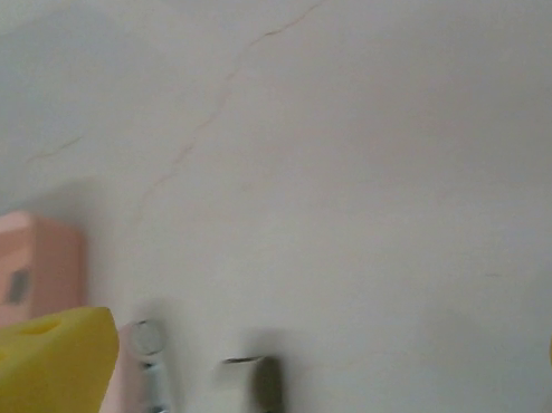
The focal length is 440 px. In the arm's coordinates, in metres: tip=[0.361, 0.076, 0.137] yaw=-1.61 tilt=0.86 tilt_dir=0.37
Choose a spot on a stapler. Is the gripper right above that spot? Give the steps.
Stapler: at (152, 391)
Going straight down, the gripper lands at: (447, 319)
Error right in the picture: about -0.167 m
Error up in the picture: about -0.042 m
Picture right, in the arm's axes = (cos(yaw), sin(yaw)) = (cos(-1.61), sin(-1.61)) = (-0.039, -0.999)
Picture up, in the arm's axes = (-sin(yaw), cos(yaw)) = (0.999, -0.039)
Move = error right * picture right + error up * picture up = -0.167 * (-0.039, -0.999) + (-0.042) * (0.999, -0.039) = (-0.035, 0.168) m
New position = tip + move = (0.361, 0.076) + (-0.035, 0.168) = (0.326, 0.244) m
Distance to move = sqrt((-0.035)^2 + 0.168^2) = 0.172 m
Lined up (within 0.02 m)? 0.172 >= 0.02, so no
